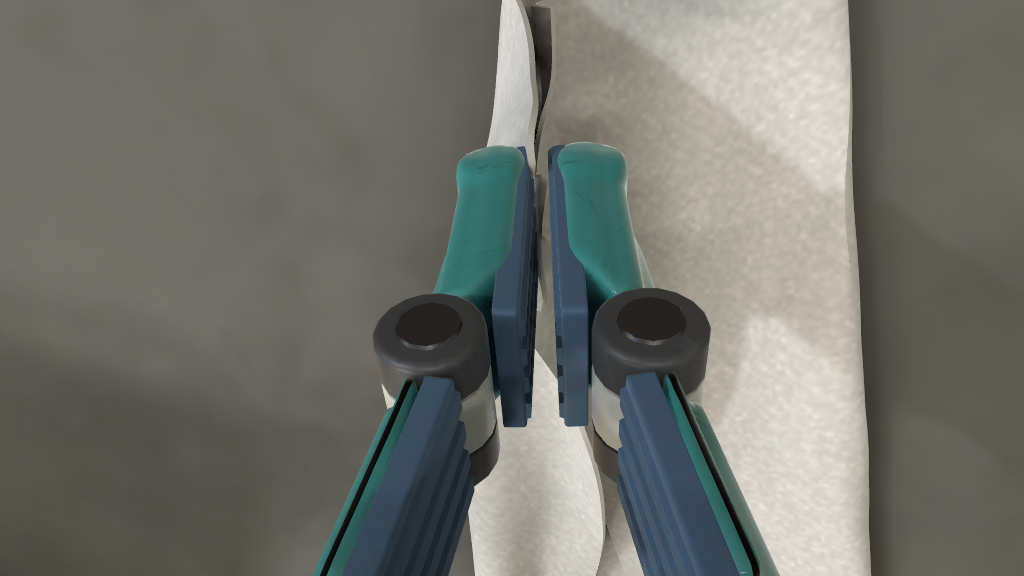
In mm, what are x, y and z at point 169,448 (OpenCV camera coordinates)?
(-112, 52, 261)

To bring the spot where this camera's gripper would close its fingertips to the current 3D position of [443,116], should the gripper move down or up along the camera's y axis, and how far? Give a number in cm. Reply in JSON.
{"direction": "up", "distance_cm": 3.6}

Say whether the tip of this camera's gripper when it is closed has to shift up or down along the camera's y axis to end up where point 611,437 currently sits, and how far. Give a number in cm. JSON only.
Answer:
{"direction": "down", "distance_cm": 2.7}

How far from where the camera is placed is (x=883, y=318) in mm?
201

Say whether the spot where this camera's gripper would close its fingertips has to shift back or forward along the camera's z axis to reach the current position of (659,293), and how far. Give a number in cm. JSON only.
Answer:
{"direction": "back", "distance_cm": 3.1}

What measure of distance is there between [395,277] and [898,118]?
0.131 metres

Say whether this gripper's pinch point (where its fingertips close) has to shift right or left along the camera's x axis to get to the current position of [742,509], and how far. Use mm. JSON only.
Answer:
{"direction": "right", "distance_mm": 20}

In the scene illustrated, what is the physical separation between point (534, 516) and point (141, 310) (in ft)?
0.435

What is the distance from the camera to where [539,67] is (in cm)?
18.6

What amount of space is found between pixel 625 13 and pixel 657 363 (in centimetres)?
11.0

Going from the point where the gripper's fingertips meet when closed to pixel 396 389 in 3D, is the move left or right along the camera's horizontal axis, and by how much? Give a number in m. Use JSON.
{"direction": "left", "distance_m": 0.020}

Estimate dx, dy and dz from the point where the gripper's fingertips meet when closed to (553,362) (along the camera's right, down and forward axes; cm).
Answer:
(0.3, 2.2, 3.2)

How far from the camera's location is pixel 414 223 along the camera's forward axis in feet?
0.699

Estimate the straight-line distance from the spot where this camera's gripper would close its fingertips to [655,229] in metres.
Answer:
0.071

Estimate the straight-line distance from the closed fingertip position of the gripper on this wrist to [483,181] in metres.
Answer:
0.016

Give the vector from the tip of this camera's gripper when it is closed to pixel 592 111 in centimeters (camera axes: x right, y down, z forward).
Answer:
(1.4, -3.5, 5.4)

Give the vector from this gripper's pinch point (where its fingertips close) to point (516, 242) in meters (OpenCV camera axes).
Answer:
(-0.005, 0.000, -0.019)

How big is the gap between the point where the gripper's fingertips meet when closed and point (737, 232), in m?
0.079

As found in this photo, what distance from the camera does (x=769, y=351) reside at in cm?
20.3

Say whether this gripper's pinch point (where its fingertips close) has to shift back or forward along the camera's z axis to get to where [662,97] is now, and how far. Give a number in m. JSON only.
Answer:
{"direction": "forward", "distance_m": 0.050}
